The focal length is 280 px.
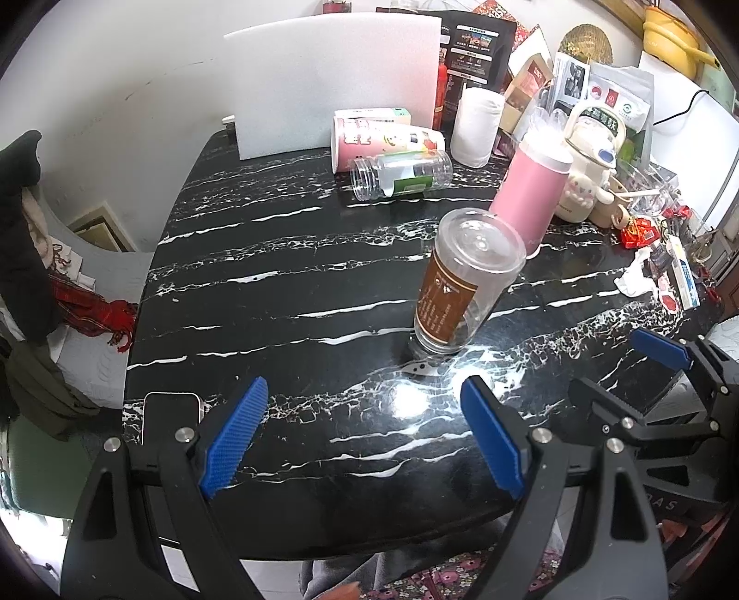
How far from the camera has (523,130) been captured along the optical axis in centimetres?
39.2

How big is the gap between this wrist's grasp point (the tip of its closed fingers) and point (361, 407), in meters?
0.108

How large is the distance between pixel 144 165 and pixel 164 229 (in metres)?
0.448

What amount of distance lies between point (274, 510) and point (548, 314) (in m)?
0.332

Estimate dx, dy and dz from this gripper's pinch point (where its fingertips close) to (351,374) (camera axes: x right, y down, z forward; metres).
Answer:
(-0.011, 0.033, 0.108)

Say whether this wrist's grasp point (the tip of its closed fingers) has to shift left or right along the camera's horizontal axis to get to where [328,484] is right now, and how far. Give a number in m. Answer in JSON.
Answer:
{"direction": "left", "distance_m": 0.029}

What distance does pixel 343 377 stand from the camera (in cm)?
23.6

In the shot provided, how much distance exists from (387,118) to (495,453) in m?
0.458

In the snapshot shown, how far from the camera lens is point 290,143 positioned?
439 mm

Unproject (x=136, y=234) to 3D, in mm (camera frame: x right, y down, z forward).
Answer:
(-775, -206, 716)

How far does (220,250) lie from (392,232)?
0.706 ft

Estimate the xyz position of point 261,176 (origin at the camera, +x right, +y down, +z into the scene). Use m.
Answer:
(-0.167, -0.192, 0.408)

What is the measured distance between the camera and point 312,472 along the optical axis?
190mm

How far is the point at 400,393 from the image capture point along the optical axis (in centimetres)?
22.9

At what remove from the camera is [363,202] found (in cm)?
36.5

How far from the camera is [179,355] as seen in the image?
9.50 inches

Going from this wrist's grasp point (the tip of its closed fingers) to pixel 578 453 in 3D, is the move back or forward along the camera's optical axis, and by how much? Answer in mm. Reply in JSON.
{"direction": "back", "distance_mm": 73}

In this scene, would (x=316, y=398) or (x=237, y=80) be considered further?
(x=237, y=80)

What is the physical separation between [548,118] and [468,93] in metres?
0.137

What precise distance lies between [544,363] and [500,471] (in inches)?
8.70

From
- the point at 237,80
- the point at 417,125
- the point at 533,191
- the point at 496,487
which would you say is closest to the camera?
the point at 496,487

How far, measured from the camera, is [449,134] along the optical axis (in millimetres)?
495

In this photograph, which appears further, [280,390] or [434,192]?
[434,192]

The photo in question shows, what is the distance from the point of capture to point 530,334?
25.8 cm

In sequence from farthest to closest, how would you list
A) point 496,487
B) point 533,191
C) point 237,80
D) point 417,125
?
point 417,125, point 237,80, point 533,191, point 496,487

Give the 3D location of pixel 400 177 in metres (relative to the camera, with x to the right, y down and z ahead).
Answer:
(0.044, -0.147, 0.330)
